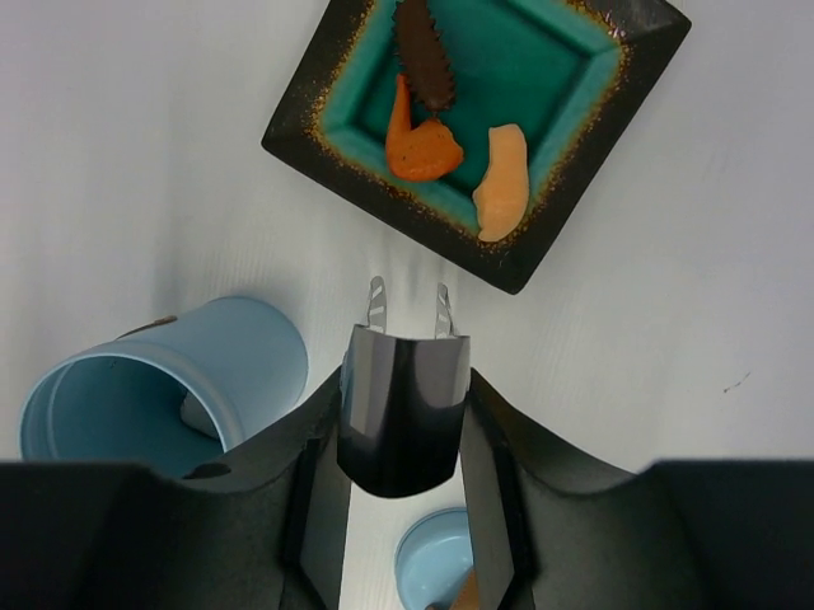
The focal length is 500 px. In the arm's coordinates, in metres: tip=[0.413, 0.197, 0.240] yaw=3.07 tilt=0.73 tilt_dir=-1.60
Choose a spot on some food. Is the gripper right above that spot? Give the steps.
Food: at (501, 196)
Where the gripper would land: (406, 375)
Error right in the image ≈ 0.053 m
Error up in the image ≈ 0.069 m
Image right, in the arm's axes = (cos(yaw), sin(yaw)) = (cos(3.07), sin(3.07)) = (-0.997, 0.072)
Image up, in the arm's axes = (-sin(yaw), cos(yaw)) = (-0.072, -0.997)
Move = error right × image right + error up × image up = 0.053 × (-0.997, 0.072) + 0.069 × (-0.072, -0.997) = (-0.058, -0.065) m
Goal = tip + move = (0.413, 0.197) + (-0.058, -0.065) = (0.355, 0.132) m
Length of the move = √((-0.058)² + (-0.065)²) = 0.087 m
Lined up (within 0.02 m)? 0.087 ≥ 0.02, so no
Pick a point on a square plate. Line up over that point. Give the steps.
Square plate: at (564, 69)
Where the gripper would land: (406, 375)
Error right in the image ≈ 0.095 m
Error up in the image ≈ 0.152 m
Image right, in the arm's axes = (cos(yaw), sin(yaw)) = (cos(3.07), sin(3.07)) = (-0.997, 0.072)
Image up, in the arm's axes = (-sin(yaw), cos(yaw)) = (-0.072, -0.997)
Move = error right × image right + error up × image up = 0.095 × (-0.997, 0.072) + 0.152 × (-0.072, -0.997) = (-0.106, -0.145) m
Goal = tip + move = (0.413, 0.197) + (-0.106, -0.145) = (0.307, 0.052) m
Length of the move = √((-0.106)² + (-0.145)²) = 0.180 m
Lined up before moving (within 0.02 m)? 0.180 ≥ 0.02, so no
